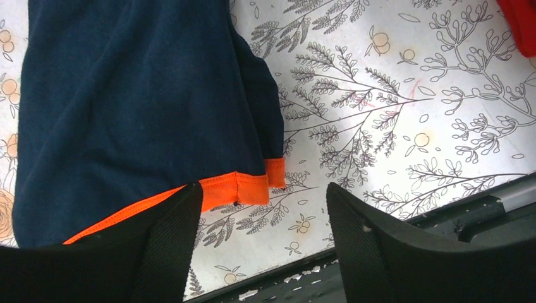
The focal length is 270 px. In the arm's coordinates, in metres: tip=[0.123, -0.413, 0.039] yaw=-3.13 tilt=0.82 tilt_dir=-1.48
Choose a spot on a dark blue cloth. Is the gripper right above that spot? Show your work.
Dark blue cloth: pixel (151, 113)
Spot straight below the gripper: (268, 183)
Gap right in the image ≈ -0.075 m
Gap up in the image ≈ 0.043 m
Image right, in the arm's axes = (cos(yaw), sin(yaw)) = (cos(-3.13), sin(-3.13)) = (-1.000, -0.012)
Image up, in the arm's axes = (-sin(yaw), cos(yaw)) = (0.012, -1.000)
Move = gap right × image right + gap up × image up = -0.075 × (-1.000, -0.012) + 0.043 × (0.012, -1.000) = (0.076, -0.042) m
Target = tip + move = (0.123, -0.413) + (0.076, -0.042) = (0.199, -0.455) m
Length of the move = √(0.076² + (-0.042)²) = 0.087 m
Lined up (within 0.02 m)? 0.087 ≥ 0.02, so no
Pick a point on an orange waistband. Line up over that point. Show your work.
Orange waistband: pixel (235, 186)
Spot straight below the gripper: (268, 183)
Gap right in the image ≈ -0.021 m
Gap up in the image ≈ -0.003 m
Image right, in the arm's axes = (cos(yaw), sin(yaw)) = (cos(-3.13), sin(-3.13)) = (-1.000, -0.012)
Image up, in the arm's axes = (-sin(yaw), cos(yaw)) = (0.012, -1.000)
Move = gap right × image right + gap up × image up = -0.021 × (-1.000, -0.012) + (-0.003) × (0.012, -1.000) = (0.021, 0.003) m
Target = tip + move = (0.123, -0.413) + (0.021, 0.003) = (0.144, -0.410) m
Length of the move = √(0.021² + 0.003²) = 0.021 m
Lined up to begin with (within 0.02 m)? 0.021 ≥ 0.02, so no
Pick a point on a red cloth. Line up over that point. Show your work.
Red cloth: pixel (516, 15)
Spot straight below the gripper: (268, 183)
Gap right in the image ≈ 0.142 m
Gap up in the image ≈ 0.098 m
Image right, in the arm's axes = (cos(yaw), sin(yaw)) = (cos(-3.13), sin(-3.13)) = (-1.000, -0.012)
Image up, in the arm's axes = (-sin(yaw), cos(yaw)) = (0.012, -1.000)
Move = gap right × image right + gap up × image up = 0.142 × (-1.000, -0.012) + 0.098 × (0.012, -1.000) = (-0.141, -0.100) m
Target = tip + move = (0.123, -0.413) + (-0.141, -0.100) = (-0.018, -0.513) m
Length of the move = √((-0.141)² + (-0.100)²) = 0.173 m
Lined up to begin with (within 0.02 m)? 0.173 ≥ 0.02, so no
